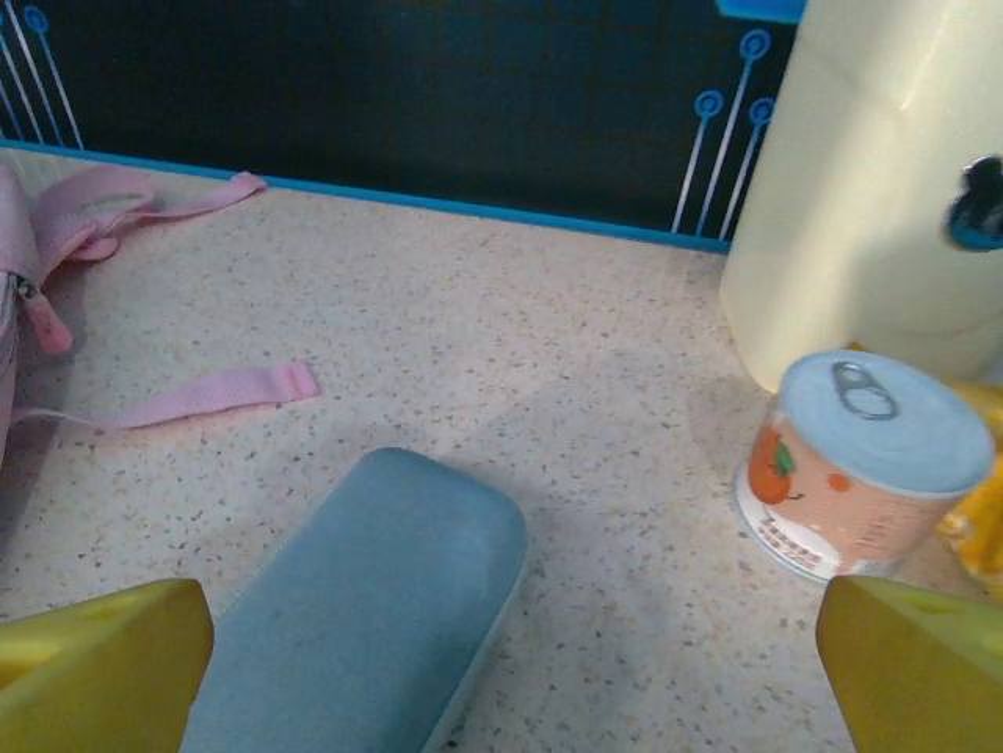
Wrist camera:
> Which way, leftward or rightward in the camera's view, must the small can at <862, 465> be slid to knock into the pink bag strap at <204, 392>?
leftward
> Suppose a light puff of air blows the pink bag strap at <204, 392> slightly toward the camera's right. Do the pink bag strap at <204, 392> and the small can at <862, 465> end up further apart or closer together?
closer together
